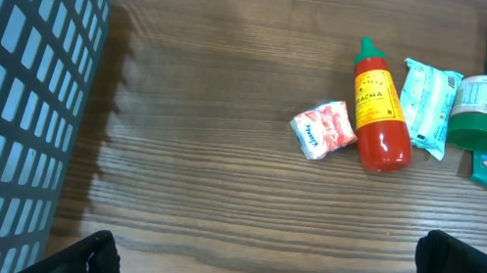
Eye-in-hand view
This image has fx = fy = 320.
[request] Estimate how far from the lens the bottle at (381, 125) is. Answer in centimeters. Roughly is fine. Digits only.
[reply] 37
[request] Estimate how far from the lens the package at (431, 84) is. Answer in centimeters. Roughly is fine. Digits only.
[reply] 43
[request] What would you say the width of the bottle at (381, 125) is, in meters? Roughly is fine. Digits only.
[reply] 0.05
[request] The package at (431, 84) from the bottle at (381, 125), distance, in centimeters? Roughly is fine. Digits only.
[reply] 12
